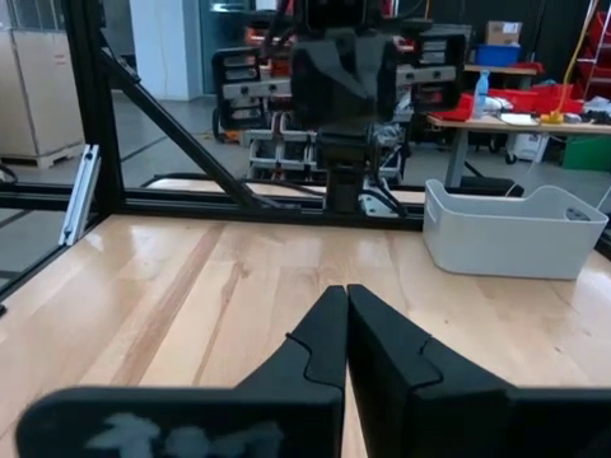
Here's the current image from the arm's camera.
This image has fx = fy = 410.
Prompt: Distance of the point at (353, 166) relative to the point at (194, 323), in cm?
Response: 32.6cm

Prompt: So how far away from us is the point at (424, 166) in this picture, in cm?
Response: 355.5cm

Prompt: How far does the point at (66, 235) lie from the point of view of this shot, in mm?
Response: 541mm

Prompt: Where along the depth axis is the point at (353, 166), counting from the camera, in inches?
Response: 23.6in

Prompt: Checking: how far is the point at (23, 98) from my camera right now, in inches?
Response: 127.7in

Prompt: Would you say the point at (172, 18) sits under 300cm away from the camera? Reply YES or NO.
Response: NO

